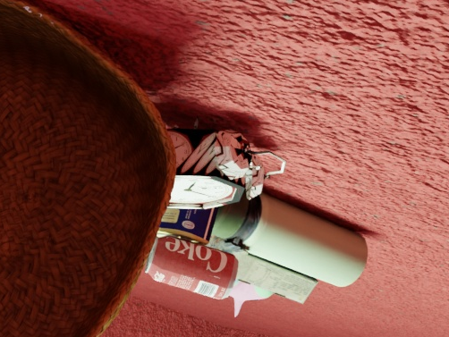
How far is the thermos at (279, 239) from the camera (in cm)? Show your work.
Edge pixels: (219, 208), (363, 270)
True size across the view ≈ 19.6 cm
Apparent size = √((363 − 219)² + (270 − 208)²) = 157 px
Focal length ≈ 820 px
Distance = focal length × true size ÷ apparent size = 820 × 19.6 ÷ 157 = 102.4 cm
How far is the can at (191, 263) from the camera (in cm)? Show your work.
Edge pixels: (149, 254), (235, 280)
True size across the view ≈ 10.1 cm
Apparent size = √((235 − 149)² + (280 − 254)²) = 90 px
Distance = focal length × true size ÷ apparent size = 820 × 10.1 ÷ 90 = 92.0 cm
